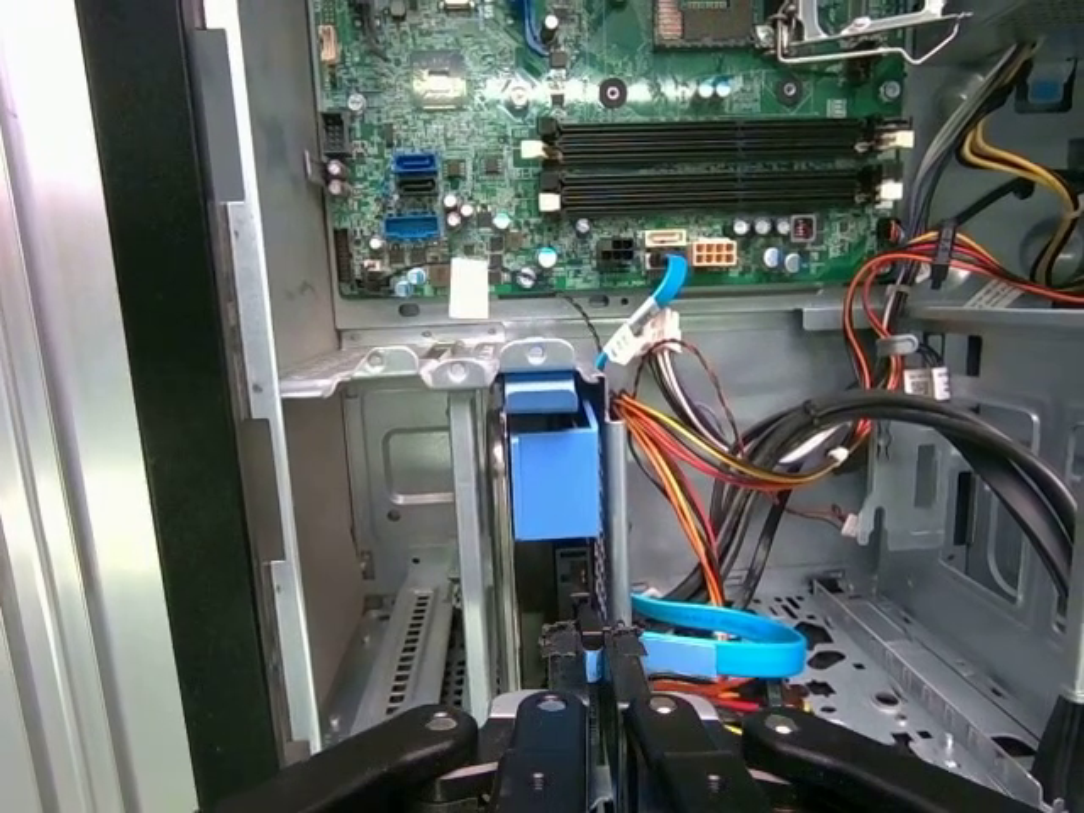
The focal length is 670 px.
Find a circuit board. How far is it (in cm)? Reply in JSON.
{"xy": [437, 88], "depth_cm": 27.1}
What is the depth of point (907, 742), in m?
0.221
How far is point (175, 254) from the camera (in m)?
0.129
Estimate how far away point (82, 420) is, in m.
0.304
